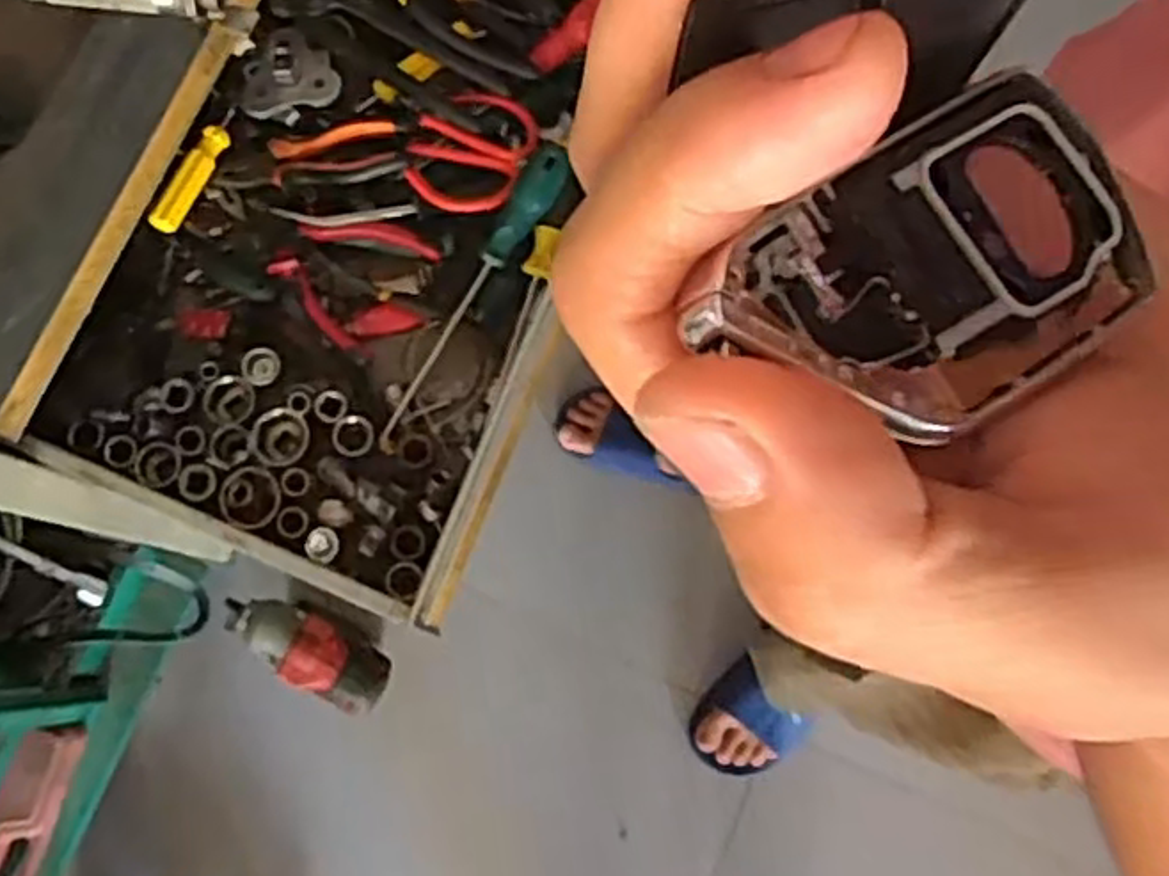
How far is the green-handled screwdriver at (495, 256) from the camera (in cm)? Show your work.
Edges: (553, 140), (387, 444)
True size across the view: about 24.1 cm
Apparent size = sqrt((553 - 387)^2 + (444 - 140)^2) = 346 px
Focal length: about 1100 px
Depth = focal length * true size / apparent size = 1100 * 24.1 / 346 = 76.6 cm
